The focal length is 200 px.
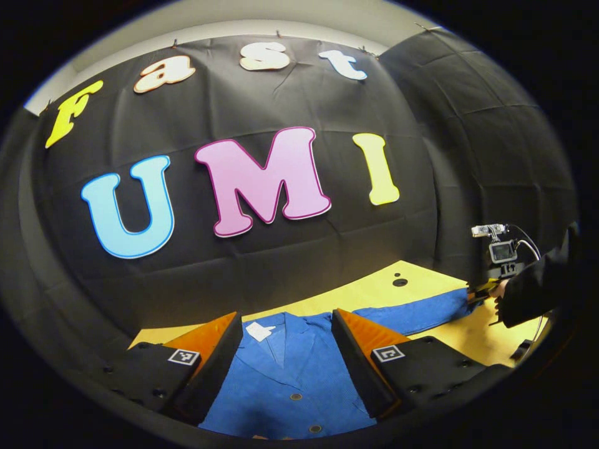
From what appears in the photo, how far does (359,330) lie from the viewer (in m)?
0.105

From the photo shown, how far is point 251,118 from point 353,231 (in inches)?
20.06

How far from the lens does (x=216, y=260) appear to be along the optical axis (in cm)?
51.9

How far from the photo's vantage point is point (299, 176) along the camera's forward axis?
56.2 centimetres

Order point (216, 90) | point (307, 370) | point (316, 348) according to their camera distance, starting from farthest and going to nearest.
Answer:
point (216, 90) > point (316, 348) > point (307, 370)

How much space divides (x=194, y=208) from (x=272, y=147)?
0.289m

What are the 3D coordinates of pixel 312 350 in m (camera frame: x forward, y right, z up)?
(0.359, 0.036, -0.316)

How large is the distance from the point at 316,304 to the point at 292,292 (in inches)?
3.61

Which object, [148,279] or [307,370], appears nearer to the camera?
[307,370]

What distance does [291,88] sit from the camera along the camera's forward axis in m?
0.526

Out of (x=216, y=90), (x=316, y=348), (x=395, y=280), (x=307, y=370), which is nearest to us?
(x=307, y=370)

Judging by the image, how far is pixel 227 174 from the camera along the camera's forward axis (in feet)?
1.610

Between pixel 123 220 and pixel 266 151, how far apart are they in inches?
18.75

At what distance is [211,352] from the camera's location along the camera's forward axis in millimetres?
75

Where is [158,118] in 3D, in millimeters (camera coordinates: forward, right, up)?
(406, -409, 370)

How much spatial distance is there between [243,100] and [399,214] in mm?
715

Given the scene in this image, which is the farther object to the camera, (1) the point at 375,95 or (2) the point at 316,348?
(1) the point at 375,95

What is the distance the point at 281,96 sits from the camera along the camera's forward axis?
51.8 centimetres

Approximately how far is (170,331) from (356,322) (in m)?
0.667

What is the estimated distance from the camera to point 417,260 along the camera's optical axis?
0.808 m

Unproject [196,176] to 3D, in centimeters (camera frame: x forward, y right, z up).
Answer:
(47.2, -27.5, 14.9)

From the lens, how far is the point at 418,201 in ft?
2.439
